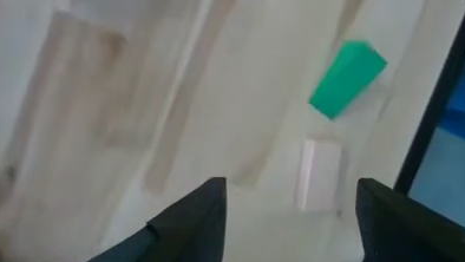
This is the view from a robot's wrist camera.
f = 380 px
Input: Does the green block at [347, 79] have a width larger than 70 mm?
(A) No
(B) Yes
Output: (A) No
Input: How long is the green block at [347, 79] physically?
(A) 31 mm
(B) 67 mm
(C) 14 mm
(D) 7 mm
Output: (B) 67 mm
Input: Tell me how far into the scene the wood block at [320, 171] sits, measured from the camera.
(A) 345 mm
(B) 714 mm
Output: (A) 345 mm
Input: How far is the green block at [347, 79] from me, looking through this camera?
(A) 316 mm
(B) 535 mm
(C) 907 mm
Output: (A) 316 mm
